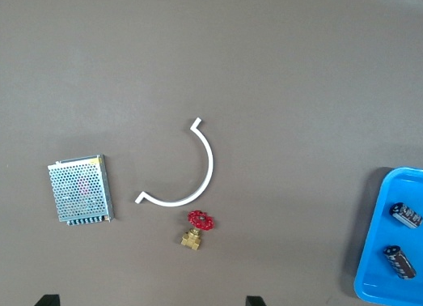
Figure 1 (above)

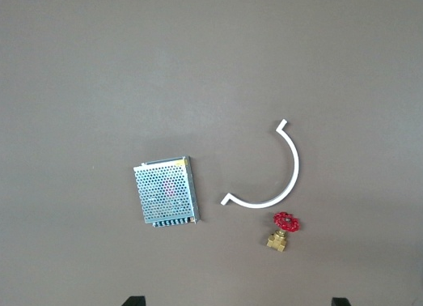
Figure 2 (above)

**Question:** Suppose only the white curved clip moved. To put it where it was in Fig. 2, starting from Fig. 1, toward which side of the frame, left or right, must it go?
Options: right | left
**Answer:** right

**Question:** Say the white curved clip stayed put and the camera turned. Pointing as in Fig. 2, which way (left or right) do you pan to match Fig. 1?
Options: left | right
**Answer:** right

